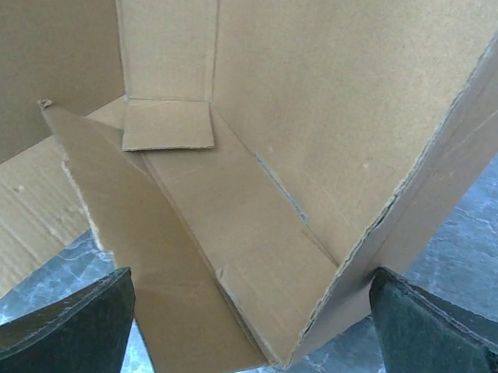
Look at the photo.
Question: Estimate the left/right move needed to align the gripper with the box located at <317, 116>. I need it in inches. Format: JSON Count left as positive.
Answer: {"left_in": -1.1}

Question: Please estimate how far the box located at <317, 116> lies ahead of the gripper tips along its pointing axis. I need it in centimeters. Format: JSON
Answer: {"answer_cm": 6.7}

